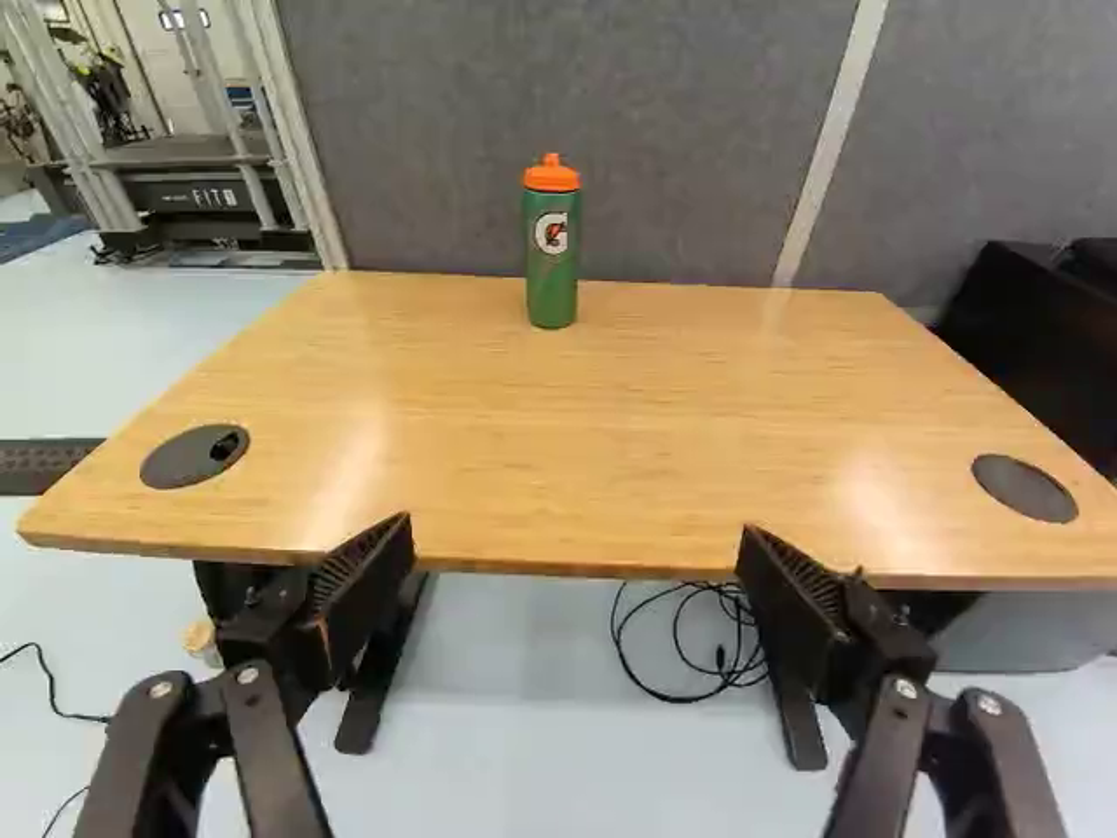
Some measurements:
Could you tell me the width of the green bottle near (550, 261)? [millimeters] 69 mm
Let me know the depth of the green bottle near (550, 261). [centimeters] 56.0 cm
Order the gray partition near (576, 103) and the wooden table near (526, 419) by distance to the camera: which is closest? the wooden table
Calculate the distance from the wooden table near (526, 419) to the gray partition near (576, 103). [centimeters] 52.6 cm
